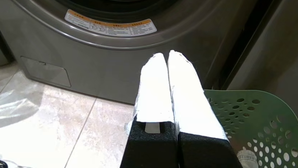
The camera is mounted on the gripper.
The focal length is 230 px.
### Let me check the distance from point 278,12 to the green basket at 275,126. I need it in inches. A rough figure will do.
A straight line from point 278,12 to the green basket at 275,126 would be 11 inches long.

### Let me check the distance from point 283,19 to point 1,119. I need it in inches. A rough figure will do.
A straight line from point 283,19 to point 1,119 would be 35 inches long.

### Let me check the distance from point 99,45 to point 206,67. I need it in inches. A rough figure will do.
A straight line from point 99,45 to point 206,67 would be 12 inches long.

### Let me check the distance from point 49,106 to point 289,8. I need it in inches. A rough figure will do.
A straight line from point 49,106 to point 289,8 would be 31 inches long.

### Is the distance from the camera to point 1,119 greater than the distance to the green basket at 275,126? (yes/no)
Yes

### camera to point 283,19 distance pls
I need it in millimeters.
In this image, the depth of point 283,19 is roughly 460 millimeters.

